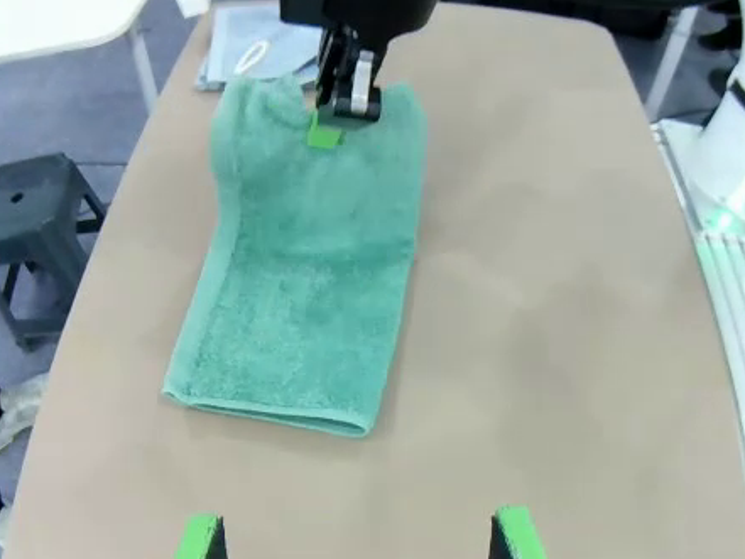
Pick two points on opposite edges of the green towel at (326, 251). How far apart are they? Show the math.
Physical size ~ 18.1 cm
Edges: (215, 231), (409, 267)
Size in the image = sqrt((409 - 215)**2 + (267 - 231)**2) = 197 px
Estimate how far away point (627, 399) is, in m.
0.48
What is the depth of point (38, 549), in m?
0.41
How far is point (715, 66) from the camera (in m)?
2.16
